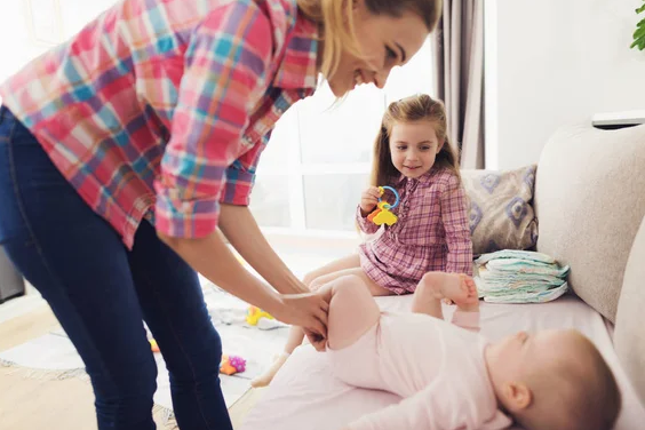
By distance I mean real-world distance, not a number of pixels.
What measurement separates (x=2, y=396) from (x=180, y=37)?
183 centimetres

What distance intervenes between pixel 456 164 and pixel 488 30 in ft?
4.66

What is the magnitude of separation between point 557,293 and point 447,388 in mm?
743

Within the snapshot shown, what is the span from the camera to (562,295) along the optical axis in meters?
1.45

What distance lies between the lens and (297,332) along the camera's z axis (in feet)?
5.04

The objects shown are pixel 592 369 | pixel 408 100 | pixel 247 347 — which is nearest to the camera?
pixel 592 369

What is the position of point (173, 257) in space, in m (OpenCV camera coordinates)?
(-0.29, 0.08, 0.92)

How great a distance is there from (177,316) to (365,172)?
3.25 m

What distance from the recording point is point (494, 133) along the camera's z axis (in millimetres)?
2801

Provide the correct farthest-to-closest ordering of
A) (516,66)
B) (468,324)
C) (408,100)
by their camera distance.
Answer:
(516,66), (408,100), (468,324)

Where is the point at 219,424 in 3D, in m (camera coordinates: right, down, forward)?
(-0.22, 0.46, 1.03)

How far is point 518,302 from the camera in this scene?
4.69ft

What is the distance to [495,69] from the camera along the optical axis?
2706 millimetres

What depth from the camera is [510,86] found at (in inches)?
105

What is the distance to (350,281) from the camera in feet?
3.53

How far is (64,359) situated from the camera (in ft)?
6.87

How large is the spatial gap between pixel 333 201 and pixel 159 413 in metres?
3.07

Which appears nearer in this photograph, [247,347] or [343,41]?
[343,41]

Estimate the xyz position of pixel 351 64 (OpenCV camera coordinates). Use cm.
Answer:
(5, -25, 77)

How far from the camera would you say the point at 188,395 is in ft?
3.30

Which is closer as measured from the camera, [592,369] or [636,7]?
[592,369]

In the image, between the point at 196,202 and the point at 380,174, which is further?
the point at 380,174

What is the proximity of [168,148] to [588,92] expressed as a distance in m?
2.58
